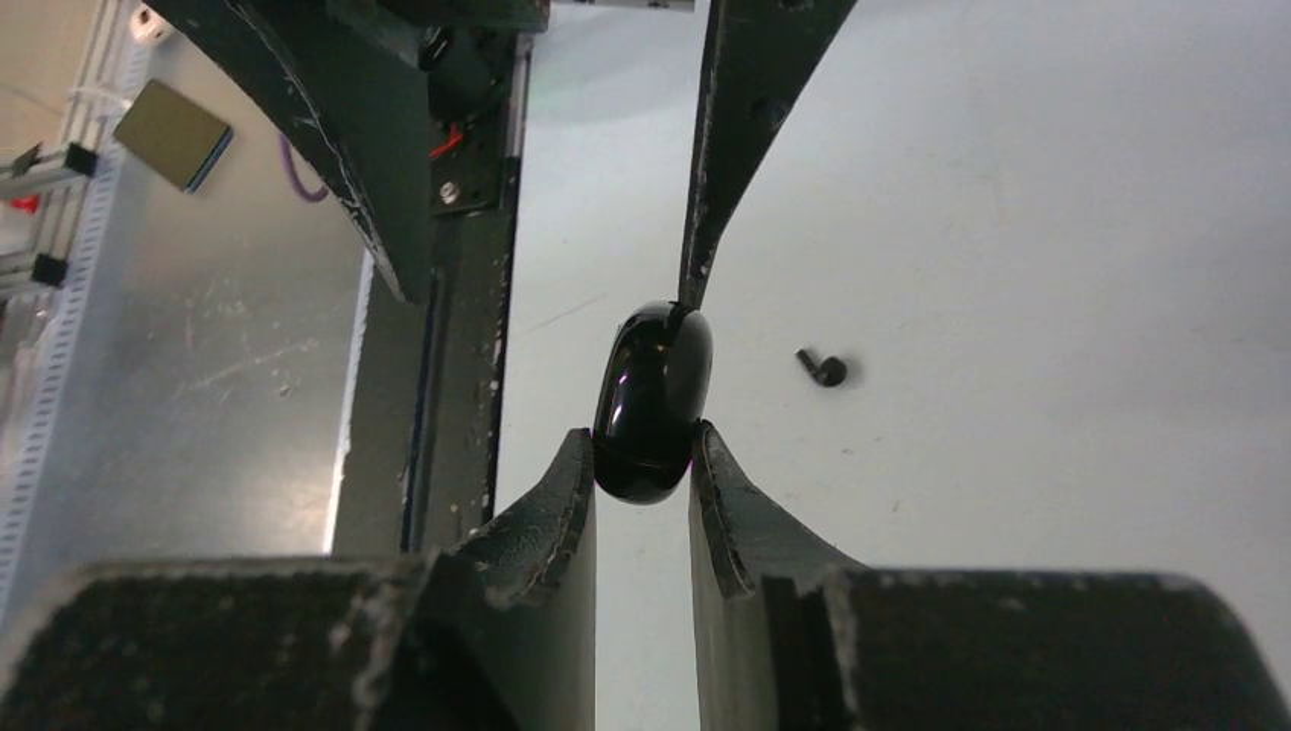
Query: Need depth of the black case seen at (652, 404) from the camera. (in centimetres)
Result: 13.3
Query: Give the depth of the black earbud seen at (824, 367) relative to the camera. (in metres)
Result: 0.363
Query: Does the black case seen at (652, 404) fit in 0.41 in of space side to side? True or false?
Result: false
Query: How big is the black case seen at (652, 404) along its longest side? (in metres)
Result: 0.044
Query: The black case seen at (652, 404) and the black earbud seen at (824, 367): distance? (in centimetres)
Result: 24.9
